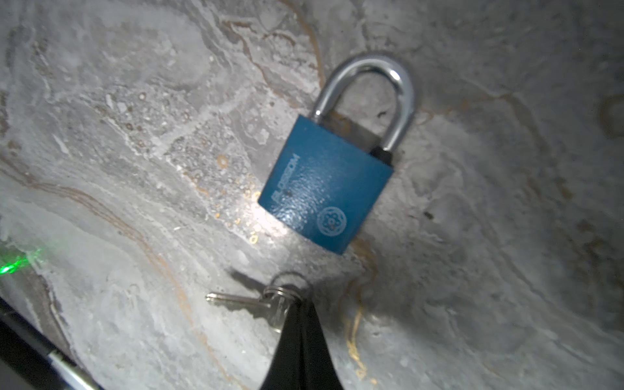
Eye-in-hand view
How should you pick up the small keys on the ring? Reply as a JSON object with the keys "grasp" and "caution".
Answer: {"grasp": "Pinch the ring or a key head gently between the gripper tips", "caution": "The keys are small and thin, so approach slowly and avoid pressing hard into the surface"}
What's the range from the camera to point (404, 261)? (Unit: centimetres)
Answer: 8.7
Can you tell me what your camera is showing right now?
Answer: A blue padlock with a silver shackle lies on a grey marble-patterned surface, with small keys on a ring just by the dark tips of my gripper.
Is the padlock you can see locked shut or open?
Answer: The padlock is open, with one end of its shackle out of the body.
